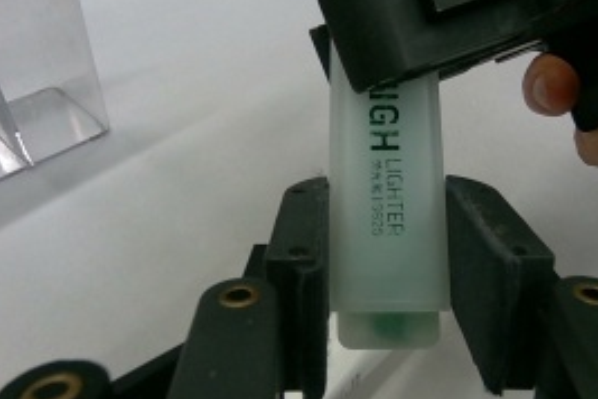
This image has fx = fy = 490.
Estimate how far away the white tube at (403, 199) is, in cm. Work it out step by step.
Physical span ≈ 2.1 cm
Opposite edges: (330, 199), (444, 199)
Span in pixels = 444 − 330 = 114 px
Distance from the camera = focal length × physical span ÷ span in pixels = 490 × 2.1 ÷ 114 = 9.0 cm
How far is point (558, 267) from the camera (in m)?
0.22
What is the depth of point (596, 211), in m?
0.26
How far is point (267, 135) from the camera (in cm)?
26.9
